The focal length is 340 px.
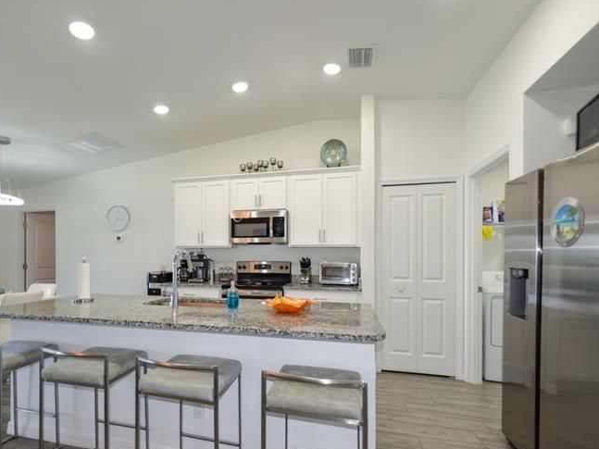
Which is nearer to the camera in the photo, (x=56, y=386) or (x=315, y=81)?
(x=56, y=386)

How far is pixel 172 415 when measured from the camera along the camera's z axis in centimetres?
191

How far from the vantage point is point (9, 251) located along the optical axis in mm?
5166

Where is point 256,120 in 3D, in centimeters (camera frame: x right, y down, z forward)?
(-57, -124, 418)

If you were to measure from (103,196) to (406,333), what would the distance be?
15.8ft

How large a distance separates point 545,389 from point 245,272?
3.04 metres

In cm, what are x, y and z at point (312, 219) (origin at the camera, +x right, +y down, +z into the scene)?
(11, -3, 407)

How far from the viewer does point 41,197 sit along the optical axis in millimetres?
5301

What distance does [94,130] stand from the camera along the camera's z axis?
12.0 feet

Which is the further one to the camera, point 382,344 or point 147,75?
point 382,344

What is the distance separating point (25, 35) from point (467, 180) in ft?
12.7

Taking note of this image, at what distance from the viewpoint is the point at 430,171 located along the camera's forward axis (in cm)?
386

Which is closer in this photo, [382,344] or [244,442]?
[244,442]

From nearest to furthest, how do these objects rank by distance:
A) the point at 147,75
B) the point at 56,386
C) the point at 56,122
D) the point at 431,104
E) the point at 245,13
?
the point at 56,386
the point at 245,13
the point at 147,75
the point at 56,122
the point at 431,104

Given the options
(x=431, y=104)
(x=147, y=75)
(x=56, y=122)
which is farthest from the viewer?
(x=431, y=104)

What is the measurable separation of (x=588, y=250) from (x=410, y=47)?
1.99 meters

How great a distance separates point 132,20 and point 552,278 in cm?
290

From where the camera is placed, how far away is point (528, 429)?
2.08m

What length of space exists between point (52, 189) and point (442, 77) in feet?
19.2

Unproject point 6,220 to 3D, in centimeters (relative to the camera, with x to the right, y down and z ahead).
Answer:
(-502, -5, 514)

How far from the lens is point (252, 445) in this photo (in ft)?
5.94

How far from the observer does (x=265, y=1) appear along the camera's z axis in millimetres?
2215

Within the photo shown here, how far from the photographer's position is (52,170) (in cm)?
475
